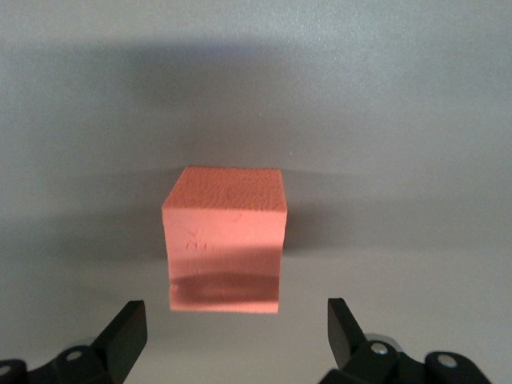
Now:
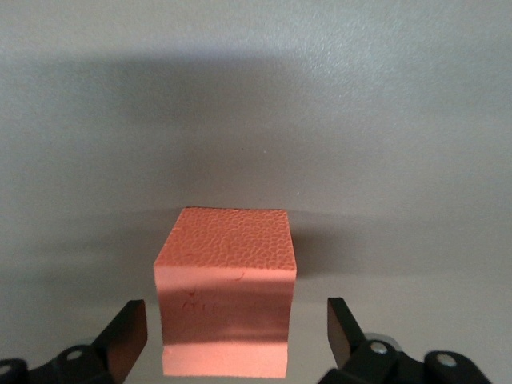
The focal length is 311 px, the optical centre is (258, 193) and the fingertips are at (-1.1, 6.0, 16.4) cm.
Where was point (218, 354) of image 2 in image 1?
[218, 291]
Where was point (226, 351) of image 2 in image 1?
[225, 288]
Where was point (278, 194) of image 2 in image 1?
[272, 154]
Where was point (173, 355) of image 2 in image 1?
[178, 291]
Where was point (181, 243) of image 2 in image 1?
[185, 192]
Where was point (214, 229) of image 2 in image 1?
[214, 182]
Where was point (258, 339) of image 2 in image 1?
[253, 278]
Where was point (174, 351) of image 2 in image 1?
[179, 287]
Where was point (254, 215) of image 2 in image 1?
[251, 172]
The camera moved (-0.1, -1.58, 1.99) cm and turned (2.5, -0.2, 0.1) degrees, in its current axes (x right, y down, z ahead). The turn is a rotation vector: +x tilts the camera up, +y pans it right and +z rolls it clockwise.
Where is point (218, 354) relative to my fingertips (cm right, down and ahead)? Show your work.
Match in image 1: (218, 291)
Lens distortion: small
Corrected for the turn = (218, 291) rotated by (-2.5, 0.2, -0.1) degrees = (219, 306)
Disparity in y = 306 − 354 = -48 px
Pixels from centre = 306 − 193 = 113 px
Depth = (focal length × move down − pixels from centre × move ahead) ÷ disparity = (311 × (-1.58) − 113 × 1.99) ÷ (-48) = (-491.38 − 224.87) ÷ (-48) = -716.25 ÷ (-48) = 14.9 cm
Right of the camera = (x − centre x) × depth ÷ focal length = (218 − 258) × 14.9 ÷ 311 = -1.9 cm
Down from the camera = (y − centre y) × depth ÷ focal length = (354 − 193) × 14.9 ÷ 311 = 7.7 cm
From the fingertips = (right, down, depth) − fingertips = (-1.9, 7.7, 14.9) − (-1.1, 6.0, 16.4) = (-0.8, 1.7, -1.5) cm
Is that point where the fingertips would close? maybe
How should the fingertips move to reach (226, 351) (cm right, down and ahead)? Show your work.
Match in image 1: (225, 288)
Lens distortion: small
Corrected for the turn = (225, 288) rotated by (-2.5, 0.2, -0.1) degrees = (226, 303)
Disparity in y = 303 − 351 = -48 px
Pixels from centre = 303 − 193 = 110 px
Depth = (focal length × move down − pixels from centre × move ahead) ÷ disparity = (311 × (-1.58) − 110 × 1.99) ÷ (-48) = (-491.38 − 218.9) ÷ (-48) = -710.28 ÷ (-48) = 14.8 cm
Right of the camera = (x − centre x) × depth ÷ focal length = (226 − 258) × 14.8 ÷ 311 = -1.5 cm
Down from the camera = (y − centre y) × depth ÷ focal length = (351 − 193) × 14.8 ÷ 311 = 7.5 cm
From the fingertips = (right, down, depth) − fingertips = (-1.5, 7.5, 14.8) − (-1.1, 6.0, 16.4) = (-0.4, 1.5, -1.6) cm
Is that point where the fingertips would close? maybe
